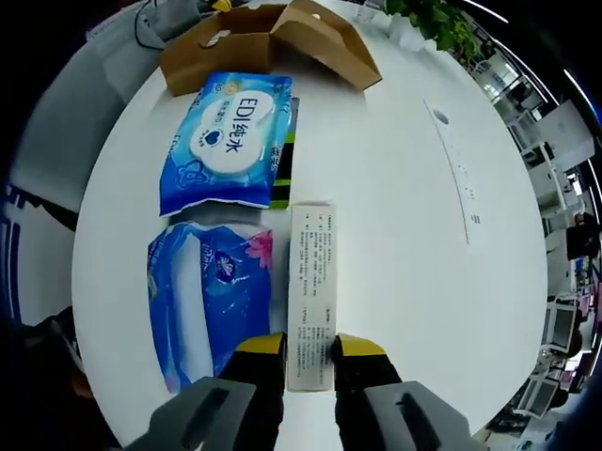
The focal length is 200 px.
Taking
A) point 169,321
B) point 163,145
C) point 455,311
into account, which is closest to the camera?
point 169,321

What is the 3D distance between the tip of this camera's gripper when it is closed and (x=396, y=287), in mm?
95

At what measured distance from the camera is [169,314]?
93 millimetres

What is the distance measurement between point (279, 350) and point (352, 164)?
191 millimetres

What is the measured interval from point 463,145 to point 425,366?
381 millimetres

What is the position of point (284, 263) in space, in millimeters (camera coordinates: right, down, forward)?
(-22, 19, 171)

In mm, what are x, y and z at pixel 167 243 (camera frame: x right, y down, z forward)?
(-91, 1, 105)

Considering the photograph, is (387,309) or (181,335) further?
(387,309)

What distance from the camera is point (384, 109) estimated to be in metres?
0.237

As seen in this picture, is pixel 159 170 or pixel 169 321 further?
pixel 159 170

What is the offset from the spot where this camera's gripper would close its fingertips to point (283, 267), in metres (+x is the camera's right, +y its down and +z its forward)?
(-0.034, -0.033, 0.043)

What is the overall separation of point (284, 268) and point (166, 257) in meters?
0.098

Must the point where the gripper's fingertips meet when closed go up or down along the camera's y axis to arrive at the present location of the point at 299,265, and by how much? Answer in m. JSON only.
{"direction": "up", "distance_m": 0.041}

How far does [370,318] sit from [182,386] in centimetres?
17.0

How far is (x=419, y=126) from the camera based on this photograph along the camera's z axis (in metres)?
0.244

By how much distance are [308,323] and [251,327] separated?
0.034 m

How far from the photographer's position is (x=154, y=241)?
10.9 cm

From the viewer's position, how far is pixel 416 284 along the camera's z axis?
189 mm

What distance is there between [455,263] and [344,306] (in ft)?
0.528

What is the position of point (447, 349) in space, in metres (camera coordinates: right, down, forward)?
(0.174, 0.137, 0.181)

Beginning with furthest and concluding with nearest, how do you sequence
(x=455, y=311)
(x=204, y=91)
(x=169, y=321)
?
(x=455, y=311) → (x=204, y=91) → (x=169, y=321)

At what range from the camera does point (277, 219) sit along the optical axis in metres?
0.178

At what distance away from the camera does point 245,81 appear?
0.161 m

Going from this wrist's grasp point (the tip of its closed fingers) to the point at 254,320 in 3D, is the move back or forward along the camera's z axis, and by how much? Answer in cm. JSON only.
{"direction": "back", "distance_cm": 1.8}

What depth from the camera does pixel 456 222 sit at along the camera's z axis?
0.714 feet

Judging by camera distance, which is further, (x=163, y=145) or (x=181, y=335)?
(x=163, y=145)

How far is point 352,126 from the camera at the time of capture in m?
0.217
